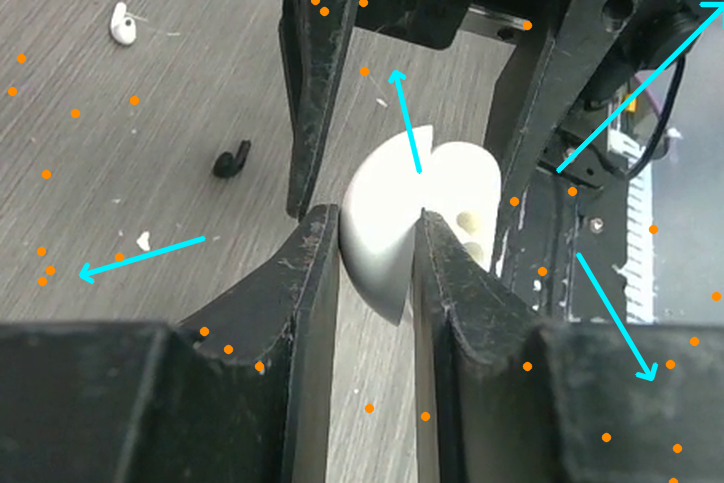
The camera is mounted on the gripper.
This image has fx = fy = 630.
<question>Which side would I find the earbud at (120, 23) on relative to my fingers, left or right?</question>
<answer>left</answer>
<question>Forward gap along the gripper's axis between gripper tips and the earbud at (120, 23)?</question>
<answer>22 cm</answer>
